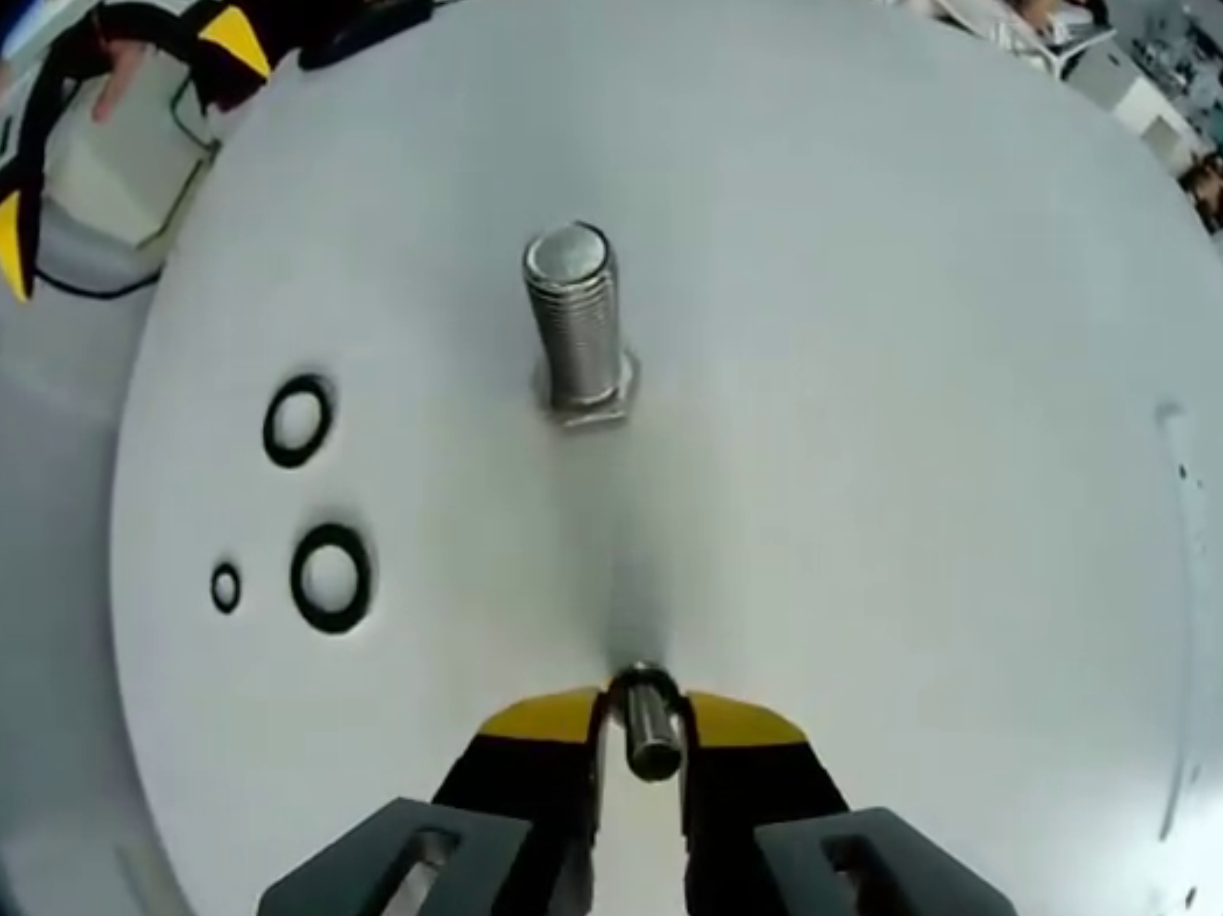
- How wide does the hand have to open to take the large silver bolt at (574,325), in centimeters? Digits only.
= 1.7
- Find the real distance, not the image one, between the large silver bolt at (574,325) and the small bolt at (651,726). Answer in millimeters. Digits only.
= 91
